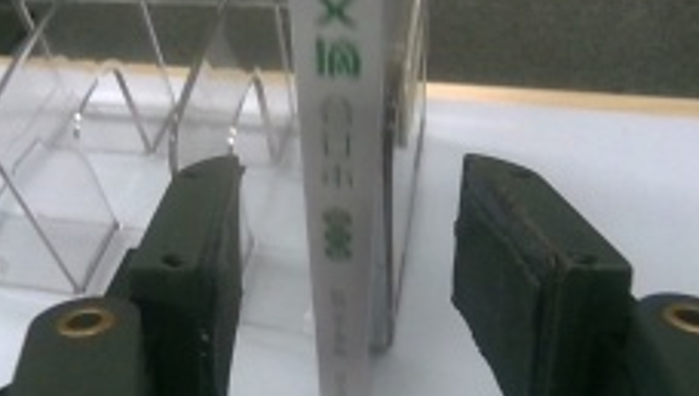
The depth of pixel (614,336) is 74 mm.
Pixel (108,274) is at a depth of 345 mm.
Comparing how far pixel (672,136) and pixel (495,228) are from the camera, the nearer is pixel (495,228).
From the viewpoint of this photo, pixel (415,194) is 368 mm away.
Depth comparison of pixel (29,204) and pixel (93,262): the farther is pixel (93,262).
